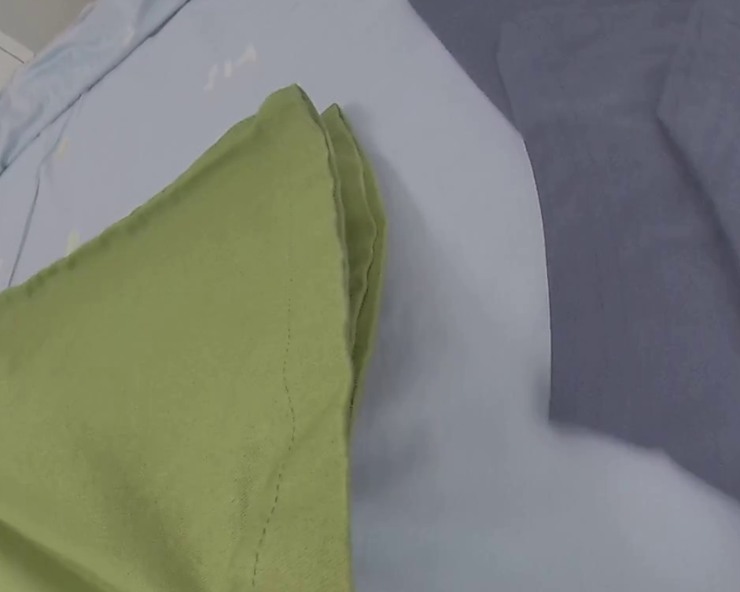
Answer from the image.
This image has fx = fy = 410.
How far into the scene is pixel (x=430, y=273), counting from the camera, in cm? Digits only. 16.7
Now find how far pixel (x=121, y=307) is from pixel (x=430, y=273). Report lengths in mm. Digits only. 166
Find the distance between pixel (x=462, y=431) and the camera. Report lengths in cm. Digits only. 13.5
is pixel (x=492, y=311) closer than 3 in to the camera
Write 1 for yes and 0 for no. 0
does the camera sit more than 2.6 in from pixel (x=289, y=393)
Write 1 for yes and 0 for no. 1
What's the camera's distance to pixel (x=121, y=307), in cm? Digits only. 20.4
